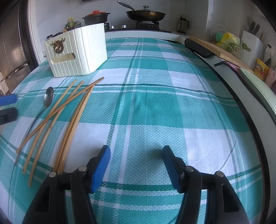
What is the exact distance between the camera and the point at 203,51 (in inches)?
12.31

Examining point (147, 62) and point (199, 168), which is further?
point (147, 62)

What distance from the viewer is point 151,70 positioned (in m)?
0.253

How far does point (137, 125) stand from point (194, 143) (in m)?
0.080

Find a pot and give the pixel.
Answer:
[96, 17]

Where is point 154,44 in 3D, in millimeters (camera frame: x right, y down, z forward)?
(80, -338, 464)

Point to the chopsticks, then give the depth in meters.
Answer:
(58, 113), 0.153 meters

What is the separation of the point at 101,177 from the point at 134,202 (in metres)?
0.044

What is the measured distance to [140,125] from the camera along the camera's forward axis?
144 millimetres

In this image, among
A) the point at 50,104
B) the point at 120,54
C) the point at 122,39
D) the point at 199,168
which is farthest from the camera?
the point at 122,39

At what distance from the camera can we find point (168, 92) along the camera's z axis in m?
0.193

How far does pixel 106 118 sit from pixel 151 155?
0.262 ft

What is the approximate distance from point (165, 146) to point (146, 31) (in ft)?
2.234

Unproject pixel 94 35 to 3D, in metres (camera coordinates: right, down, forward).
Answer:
(-0.103, -0.190, 0.204)

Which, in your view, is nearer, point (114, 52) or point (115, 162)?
point (115, 162)

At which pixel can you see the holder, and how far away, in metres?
(79,52), 0.195 metres

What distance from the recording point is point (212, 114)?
160mm

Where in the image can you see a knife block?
(251, 43)

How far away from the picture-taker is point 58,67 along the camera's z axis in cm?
22.5

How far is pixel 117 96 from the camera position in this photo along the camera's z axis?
7.23 inches

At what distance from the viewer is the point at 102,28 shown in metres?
0.223

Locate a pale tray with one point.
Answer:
(258, 88)

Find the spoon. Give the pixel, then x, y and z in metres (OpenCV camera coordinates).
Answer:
(48, 97), at (-0.181, -0.034, 0.167)
